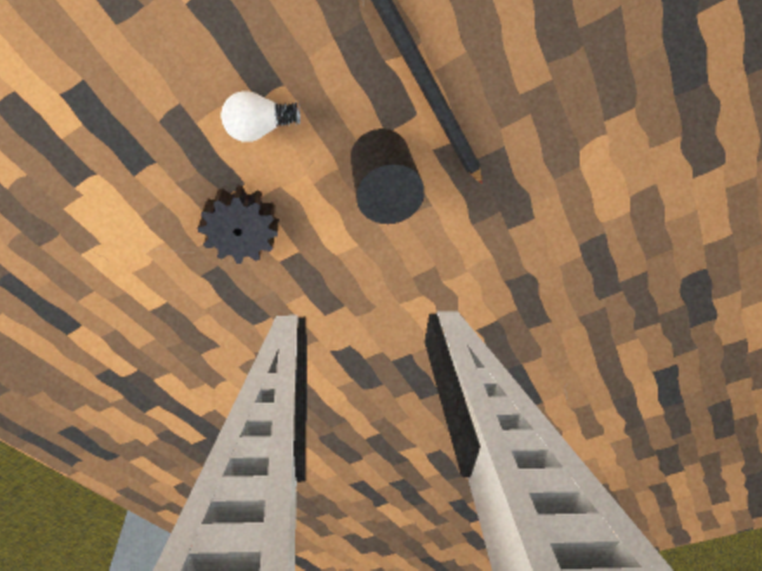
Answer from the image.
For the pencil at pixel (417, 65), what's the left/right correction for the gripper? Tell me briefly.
Estimate: 4.1 cm right.
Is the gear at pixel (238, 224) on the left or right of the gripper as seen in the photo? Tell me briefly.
Left for the gear at pixel (238, 224).
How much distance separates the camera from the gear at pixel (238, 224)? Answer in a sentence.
It's about 26.7 cm away.
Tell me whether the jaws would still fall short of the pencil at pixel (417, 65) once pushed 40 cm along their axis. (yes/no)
No
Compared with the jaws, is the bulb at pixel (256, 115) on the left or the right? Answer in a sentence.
For the bulb at pixel (256, 115), it's left.
